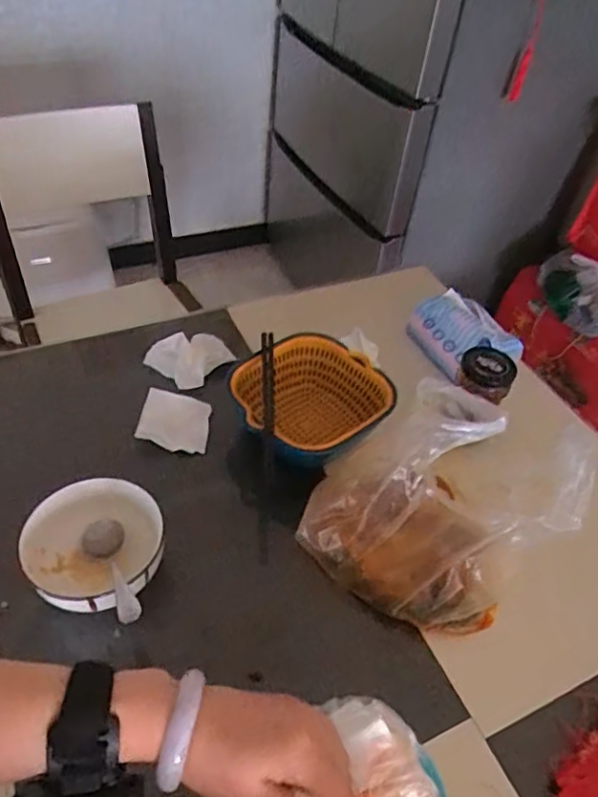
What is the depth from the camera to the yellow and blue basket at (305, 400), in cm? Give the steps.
Edge pixels: (257, 433), (362, 355)
Actual size across the view ≈ 16.4 cm
Size in the image = sqrt((362 - 257)^2 + (433 - 355)^2) = 131 px
Focal length ≈ 590 px
Distance = focal length * actual size / size in the image = 590 * 16.4 / 131 = 73.9 cm
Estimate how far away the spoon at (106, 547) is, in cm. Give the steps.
Edge pixels: (100, 519), (124, 624)
Actual size across the view ≈ 9.7 cm
Size in the image = sqrt((124 - 100)^2 + (624 - 519)^2) = 108 px
Distance = focal length * actual size / size in the image = 590 * 9.7 / 108 = 53.0 cm
